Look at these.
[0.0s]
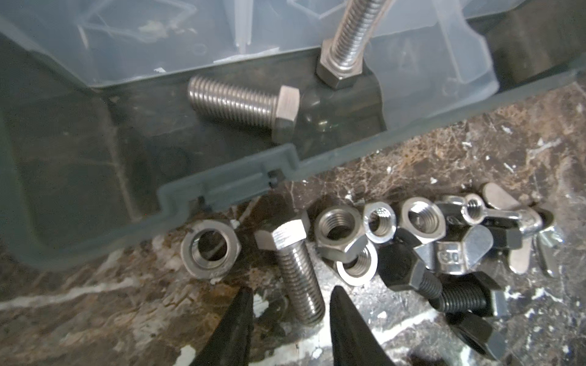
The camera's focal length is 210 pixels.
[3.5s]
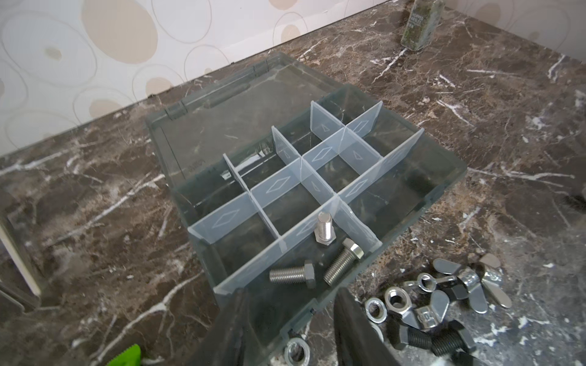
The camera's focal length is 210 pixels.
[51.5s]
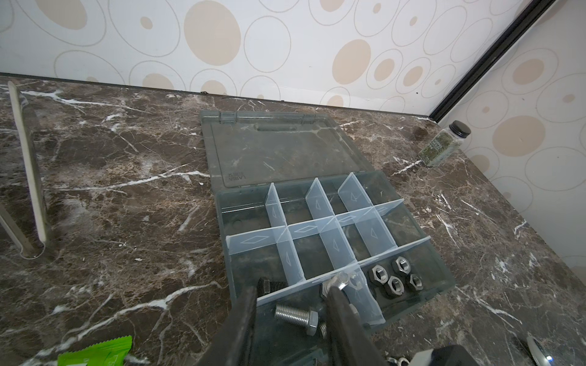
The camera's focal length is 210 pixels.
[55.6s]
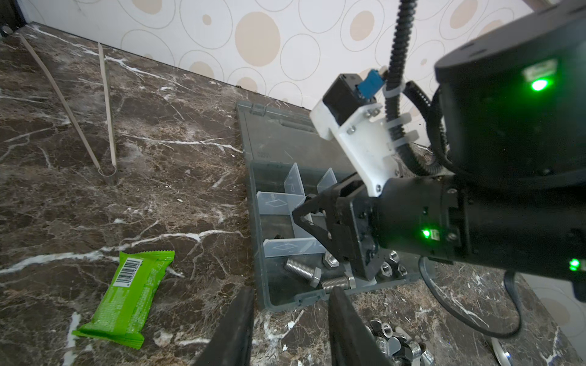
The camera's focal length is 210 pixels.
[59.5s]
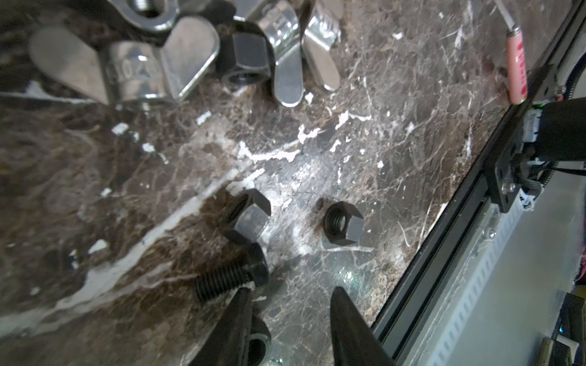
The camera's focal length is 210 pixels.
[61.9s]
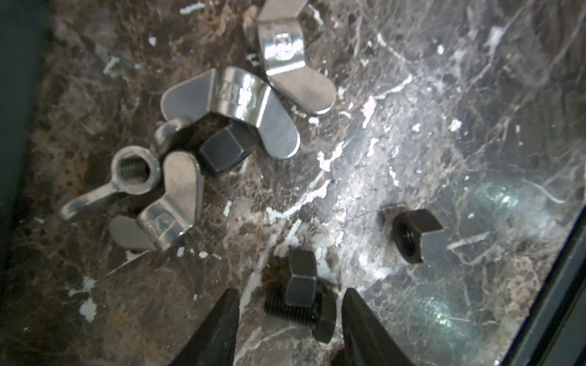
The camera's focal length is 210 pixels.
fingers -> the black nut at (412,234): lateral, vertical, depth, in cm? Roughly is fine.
right: 5 cm; up: 3 cm; forward: 1 cm

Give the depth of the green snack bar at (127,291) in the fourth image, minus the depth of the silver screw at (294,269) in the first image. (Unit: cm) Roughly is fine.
10 cm

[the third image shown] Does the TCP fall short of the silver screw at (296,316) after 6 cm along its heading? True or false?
true

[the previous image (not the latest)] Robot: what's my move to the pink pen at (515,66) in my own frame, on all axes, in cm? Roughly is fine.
right: 23 cm; up: 9 cm; forward: 17 cm

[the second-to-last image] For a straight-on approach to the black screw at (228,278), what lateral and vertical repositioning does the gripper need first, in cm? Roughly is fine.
left: 3 cm; up: 1 cm

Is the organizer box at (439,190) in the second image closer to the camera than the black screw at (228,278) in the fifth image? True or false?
false

